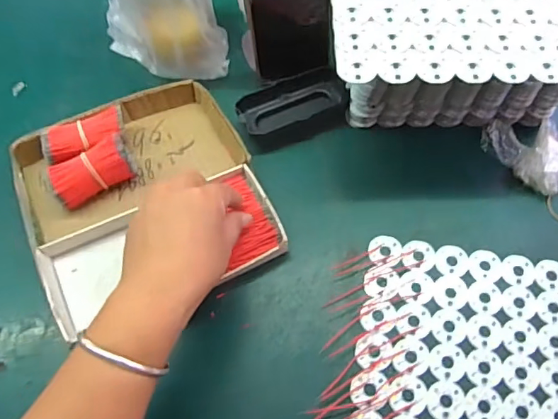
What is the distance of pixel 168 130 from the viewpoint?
50.2 cm

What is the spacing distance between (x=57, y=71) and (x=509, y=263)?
502 millimetres

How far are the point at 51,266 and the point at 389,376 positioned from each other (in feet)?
0.97

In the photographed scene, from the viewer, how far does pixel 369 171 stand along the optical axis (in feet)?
1.56

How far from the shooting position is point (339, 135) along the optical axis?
19.65 inches

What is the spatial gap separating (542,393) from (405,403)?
11.3 cm

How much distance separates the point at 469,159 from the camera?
1.538 feet

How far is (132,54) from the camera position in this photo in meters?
0.56

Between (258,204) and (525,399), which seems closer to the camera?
(525,399)

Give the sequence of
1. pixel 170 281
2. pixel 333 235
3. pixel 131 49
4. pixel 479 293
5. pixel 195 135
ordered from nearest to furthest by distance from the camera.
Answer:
pixel 170 281
pixel 479 293
pixel 333 235
pixel 195 135
pixel 131 49

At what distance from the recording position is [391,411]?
1.171 feet

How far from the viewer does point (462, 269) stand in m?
0.41

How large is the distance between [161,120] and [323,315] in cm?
25.8

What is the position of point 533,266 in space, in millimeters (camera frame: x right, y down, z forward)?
(234, 52, 407)

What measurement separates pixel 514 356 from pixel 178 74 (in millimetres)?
421

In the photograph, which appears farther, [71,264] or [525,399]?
[71,264]

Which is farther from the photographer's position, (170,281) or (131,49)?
(131,49)

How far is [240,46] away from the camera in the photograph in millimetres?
555

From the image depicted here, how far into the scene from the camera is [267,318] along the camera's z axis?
408 millimetres

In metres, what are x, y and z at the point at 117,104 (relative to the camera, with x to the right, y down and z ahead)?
(-0.146, -0.097, 0.489)

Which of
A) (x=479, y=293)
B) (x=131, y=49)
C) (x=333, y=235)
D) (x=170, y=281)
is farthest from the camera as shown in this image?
(x=131, y=49)

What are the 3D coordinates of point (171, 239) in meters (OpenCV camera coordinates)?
(-0.069, 0.021, 0.337)

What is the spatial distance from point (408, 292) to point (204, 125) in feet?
0.85
